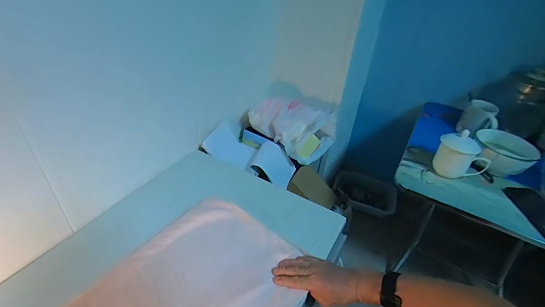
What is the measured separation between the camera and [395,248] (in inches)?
56.48

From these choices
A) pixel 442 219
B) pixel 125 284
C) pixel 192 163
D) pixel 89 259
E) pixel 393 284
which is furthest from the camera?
pixel 442 219

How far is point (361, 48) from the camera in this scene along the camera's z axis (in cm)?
119.3

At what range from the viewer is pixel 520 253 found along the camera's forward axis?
0.942 metres

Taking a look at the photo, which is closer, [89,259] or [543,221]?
[89,259]

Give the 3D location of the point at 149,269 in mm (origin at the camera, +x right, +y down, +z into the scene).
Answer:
(-232, 219, 553)

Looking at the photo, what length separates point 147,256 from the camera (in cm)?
57.3

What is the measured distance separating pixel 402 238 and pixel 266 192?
93.3 cm

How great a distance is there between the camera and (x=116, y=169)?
79.5 cm

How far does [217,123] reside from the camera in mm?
963

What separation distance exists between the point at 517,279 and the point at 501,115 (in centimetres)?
57.1

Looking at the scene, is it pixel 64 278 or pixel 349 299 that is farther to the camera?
pixel 64 278

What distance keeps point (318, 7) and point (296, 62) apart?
9.05 inches

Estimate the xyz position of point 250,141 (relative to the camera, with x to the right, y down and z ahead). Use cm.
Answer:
(-8.0, -4.4, 104.0)

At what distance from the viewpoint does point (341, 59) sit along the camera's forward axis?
0.933 meters

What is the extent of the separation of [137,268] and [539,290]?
1.256m

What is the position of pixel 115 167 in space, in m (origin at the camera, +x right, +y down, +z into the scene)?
(-0.424, 0.039, 0.793)

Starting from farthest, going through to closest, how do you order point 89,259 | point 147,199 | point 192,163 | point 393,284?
point 192,163
point 147,199
point 89,259
point 393,284

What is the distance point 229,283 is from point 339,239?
0.293m

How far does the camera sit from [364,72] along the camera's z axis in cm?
118.7

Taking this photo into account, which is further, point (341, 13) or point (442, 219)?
point (442, 219)

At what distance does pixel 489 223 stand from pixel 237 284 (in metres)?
0.568

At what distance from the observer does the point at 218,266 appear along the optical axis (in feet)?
1.867
